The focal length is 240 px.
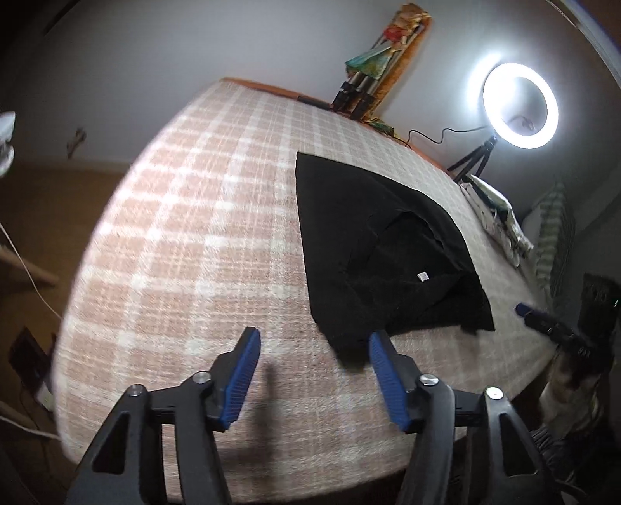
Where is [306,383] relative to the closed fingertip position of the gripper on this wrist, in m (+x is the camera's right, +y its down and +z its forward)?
(-0.003, 0.039, 0.010)

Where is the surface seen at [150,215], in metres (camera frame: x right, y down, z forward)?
(-0.128, -0.042, 0.153)

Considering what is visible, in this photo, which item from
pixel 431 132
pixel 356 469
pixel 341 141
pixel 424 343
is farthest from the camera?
pixel 431 132

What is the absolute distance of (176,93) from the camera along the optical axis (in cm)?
37.6

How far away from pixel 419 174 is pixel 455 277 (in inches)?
11.42

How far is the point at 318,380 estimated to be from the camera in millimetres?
145

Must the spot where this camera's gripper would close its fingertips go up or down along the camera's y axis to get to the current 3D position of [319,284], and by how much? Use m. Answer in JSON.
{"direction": "up", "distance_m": 0.023}

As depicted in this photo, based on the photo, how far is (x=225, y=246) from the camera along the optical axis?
0.552 ft

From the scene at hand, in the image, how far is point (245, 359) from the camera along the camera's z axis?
8.9cm

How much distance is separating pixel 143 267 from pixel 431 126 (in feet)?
2.265

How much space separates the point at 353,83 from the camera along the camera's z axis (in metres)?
0.380

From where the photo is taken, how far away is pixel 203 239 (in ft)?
0.534

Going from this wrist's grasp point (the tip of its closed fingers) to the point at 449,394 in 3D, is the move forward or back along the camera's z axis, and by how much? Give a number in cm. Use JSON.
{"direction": "back", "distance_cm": 6.9}

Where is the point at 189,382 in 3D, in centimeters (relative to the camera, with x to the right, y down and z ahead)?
(-4.3, 4.0, 6.8)

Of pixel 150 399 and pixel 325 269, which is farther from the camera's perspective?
pixel 325 269

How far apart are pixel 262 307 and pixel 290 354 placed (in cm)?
3.7

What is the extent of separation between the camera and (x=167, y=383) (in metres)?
0.107

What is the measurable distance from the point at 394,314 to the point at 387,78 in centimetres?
48.7

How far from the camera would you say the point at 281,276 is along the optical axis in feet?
0.571

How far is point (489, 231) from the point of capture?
45.7cm

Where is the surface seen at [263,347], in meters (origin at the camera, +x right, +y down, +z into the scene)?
(-0.031, 0.050, 0.143)

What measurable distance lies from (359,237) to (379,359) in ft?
0.464

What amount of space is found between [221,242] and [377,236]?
0.475ft

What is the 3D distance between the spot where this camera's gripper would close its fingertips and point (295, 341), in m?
0.028

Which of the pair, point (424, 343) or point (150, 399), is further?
point (424, 343)

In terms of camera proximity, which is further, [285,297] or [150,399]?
[285,297]

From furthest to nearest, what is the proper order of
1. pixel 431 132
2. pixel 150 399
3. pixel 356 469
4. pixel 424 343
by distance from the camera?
pixel 431 132 > pixel 424 343 > pixel 356 469 > pixel 150 399
